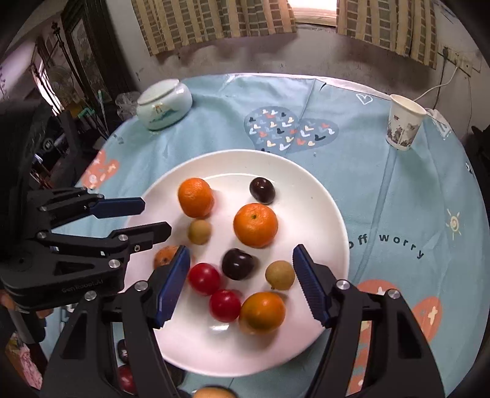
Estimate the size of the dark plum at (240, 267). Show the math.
True span ≈ 3.2 cm
Edges: (222, 257), (252, 273)
Span in the image = √((252 − 222)² + (273 − 257)²) = 34 px
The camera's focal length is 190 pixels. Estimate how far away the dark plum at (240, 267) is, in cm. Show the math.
Depth = focal length × true span ÷ span in the image = 190 × 3.2 ÷ 34 = 17.9 cm
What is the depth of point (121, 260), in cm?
9.2
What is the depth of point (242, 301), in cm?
16.6
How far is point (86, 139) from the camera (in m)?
1.943
